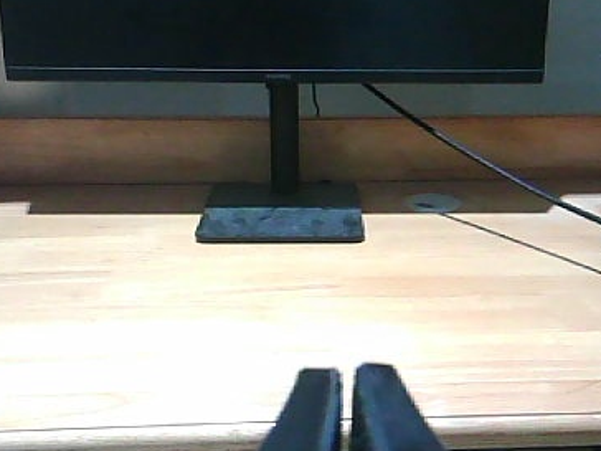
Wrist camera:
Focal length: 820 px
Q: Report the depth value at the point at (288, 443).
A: 9.2 cm
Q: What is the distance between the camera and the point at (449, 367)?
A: 60.5 cm
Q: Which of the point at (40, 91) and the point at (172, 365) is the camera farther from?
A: the point at (40, 91)
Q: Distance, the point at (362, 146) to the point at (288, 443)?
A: 92.2 cm
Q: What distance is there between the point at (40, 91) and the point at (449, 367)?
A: 62.7 cm
